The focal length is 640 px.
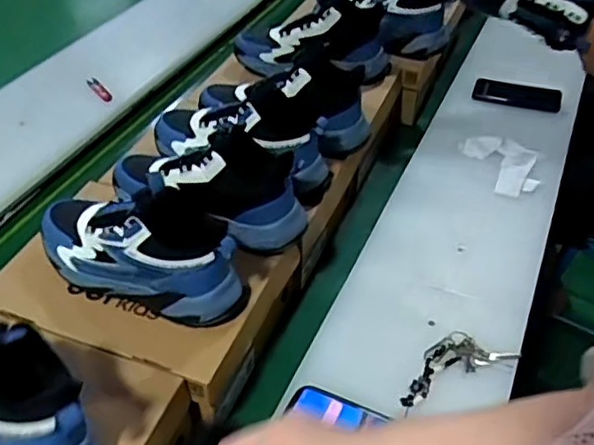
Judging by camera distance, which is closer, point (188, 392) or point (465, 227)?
point (188, 392)

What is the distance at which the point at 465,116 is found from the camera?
1231 mm

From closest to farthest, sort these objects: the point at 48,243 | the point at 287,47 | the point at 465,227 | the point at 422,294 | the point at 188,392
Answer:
the point at 188,392
the point at 48,243
the point at 422,294
the point at 465,227
the point at 287,47

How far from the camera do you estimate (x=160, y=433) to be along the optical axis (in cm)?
65.0

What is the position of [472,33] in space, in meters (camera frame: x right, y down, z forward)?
(0.341, -0.366, 1.269)

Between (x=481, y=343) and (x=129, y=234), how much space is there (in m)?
0.449

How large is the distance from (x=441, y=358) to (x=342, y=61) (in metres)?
0.561

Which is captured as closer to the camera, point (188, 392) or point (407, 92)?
point (188, 392)

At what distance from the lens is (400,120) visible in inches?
48.84

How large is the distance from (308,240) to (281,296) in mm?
90

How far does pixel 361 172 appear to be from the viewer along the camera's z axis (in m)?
1.132

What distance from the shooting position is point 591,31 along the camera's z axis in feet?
3.817

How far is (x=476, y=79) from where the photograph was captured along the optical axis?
1332 millimetres

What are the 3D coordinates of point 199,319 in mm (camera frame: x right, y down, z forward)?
(-109, 109, 708)

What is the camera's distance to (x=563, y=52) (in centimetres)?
120.2

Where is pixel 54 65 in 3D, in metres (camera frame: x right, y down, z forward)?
(-0.444, -0.288, 1.179)

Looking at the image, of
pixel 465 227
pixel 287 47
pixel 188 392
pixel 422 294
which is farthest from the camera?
pixel 287 47

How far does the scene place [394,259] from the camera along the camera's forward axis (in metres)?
0.896

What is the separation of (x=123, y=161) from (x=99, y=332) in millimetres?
232

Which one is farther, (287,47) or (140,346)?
(287,47)

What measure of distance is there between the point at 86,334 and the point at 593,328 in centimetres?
153.3

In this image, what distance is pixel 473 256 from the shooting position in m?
0.940

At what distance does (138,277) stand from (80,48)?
69.6cm
